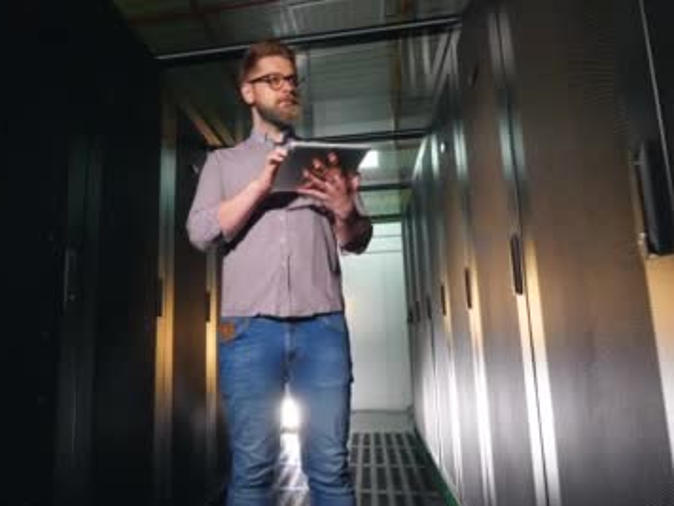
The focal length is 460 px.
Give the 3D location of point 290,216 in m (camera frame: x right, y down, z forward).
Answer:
(-0.15, -0.11, 1.38)

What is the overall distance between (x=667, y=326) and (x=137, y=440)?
1663 millimetres

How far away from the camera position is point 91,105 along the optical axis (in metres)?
1.46

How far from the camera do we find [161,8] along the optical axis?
2.90 m

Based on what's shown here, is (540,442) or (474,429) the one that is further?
(474,429)

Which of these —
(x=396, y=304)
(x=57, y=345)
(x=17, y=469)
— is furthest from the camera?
(x=396, y=304)

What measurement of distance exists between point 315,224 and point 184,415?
1.36 meters

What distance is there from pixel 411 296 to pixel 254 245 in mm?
3217

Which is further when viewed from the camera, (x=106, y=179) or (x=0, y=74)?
(x=106, y=179)

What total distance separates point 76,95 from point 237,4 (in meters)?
1.91

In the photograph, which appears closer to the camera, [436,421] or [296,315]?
[296,315]

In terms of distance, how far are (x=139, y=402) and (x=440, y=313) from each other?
1681mm

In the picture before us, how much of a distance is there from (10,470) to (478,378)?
1535mm

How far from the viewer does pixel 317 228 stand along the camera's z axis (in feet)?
4.60

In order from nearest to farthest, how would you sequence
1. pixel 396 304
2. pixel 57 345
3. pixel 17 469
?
pixel 17 469 < pixel 57 345 < pixel 396 304

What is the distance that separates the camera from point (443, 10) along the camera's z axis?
3274mm

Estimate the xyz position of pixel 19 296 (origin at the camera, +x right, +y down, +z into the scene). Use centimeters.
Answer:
(-81, 11, 109)

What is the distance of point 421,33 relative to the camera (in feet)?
7.35

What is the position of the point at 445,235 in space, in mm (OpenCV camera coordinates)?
(524, -82, 2409)

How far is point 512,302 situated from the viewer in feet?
4.41

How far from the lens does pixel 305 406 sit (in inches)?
51.3

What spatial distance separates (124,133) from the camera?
1692 mm

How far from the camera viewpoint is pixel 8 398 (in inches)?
40.4
